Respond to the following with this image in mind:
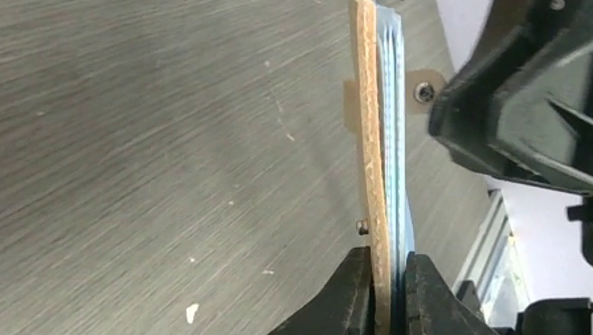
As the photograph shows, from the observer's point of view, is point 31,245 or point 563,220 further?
point 563,220

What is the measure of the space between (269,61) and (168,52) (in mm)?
87

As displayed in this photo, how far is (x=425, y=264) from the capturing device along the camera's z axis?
0.407 ft

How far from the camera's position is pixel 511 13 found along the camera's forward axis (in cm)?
22.8

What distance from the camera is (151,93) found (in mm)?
310

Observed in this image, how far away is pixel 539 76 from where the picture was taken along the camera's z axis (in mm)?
179

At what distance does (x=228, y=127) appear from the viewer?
1.159ft

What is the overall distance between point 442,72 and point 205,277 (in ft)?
1.50

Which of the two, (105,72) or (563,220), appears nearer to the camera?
(105,72)

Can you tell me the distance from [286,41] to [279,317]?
19.0 centimetres

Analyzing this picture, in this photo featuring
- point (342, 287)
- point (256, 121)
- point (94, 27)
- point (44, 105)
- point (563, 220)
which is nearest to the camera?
point (342, 287)

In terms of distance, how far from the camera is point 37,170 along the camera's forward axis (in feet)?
0.84

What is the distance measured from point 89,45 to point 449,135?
18.0cm

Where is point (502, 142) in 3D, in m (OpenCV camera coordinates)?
(0.064, -0.008, 0.171)

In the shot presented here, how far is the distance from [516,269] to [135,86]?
660 millimetres

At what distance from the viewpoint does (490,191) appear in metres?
0.78

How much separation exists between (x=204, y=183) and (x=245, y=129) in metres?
0.05

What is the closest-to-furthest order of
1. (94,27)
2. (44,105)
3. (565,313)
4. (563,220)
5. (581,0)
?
(581,0) → (44,105) → (94,27) → (565,313) → (563,220)

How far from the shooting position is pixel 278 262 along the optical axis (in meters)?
0.37

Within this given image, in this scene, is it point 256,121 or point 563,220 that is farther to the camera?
point 563,220

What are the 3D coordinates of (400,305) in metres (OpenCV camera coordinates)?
(0.021, 0.028, 0.115)

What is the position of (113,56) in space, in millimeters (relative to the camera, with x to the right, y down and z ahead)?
(-86, -53, 295)

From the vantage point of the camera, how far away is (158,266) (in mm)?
295
